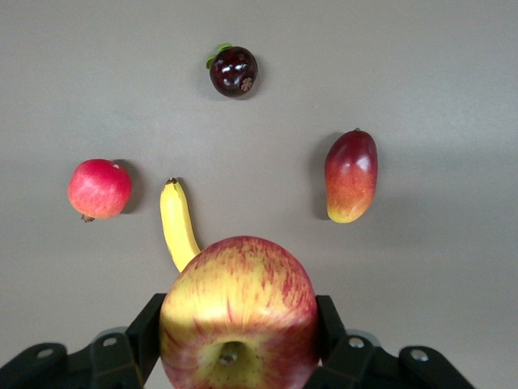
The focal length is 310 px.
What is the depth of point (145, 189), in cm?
45.7
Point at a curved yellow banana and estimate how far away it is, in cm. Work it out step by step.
Pixel: (180, 241)
Edge pixels: (163, 228), (190, 221)
Apparent size = sqrt((190 - 163)^2 + (228 - 221)^2) = 28 px
Real size ≈ 3.8 cm
Depth = focal length * real size / apparent size = 310 * 3.8 / 28 = 42.1 cm
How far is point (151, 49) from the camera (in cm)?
42.2
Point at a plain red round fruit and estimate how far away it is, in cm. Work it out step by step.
Pixel: (99, 185)
Edge pixels: (94, 158), (104, 218)
Apparent size = sqrt((104 - 94)^2 + (218 - 158)^2) = 61 px
Real size ≈ 7.7 cm
Depth = focal length * real size / apparent size = 310 * 7.7 / 61 = 39.1 cm
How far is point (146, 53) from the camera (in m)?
0.423
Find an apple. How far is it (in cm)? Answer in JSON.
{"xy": [239, 316], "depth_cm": 11.4}
